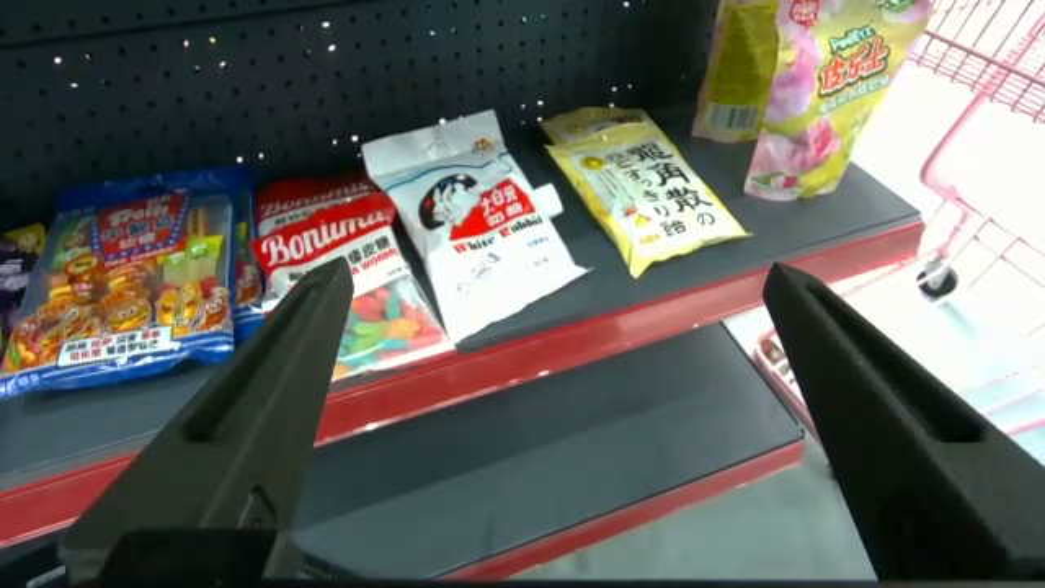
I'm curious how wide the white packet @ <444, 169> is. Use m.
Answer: About 0.121 metres, judging by the image.
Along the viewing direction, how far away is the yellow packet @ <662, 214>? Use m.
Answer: Close to 0.512 metres.
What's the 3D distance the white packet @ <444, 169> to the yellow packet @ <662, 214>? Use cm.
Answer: Approximately 21.3 centimetres.
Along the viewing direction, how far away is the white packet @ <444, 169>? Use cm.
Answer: Looks like 51.4 centimetres.
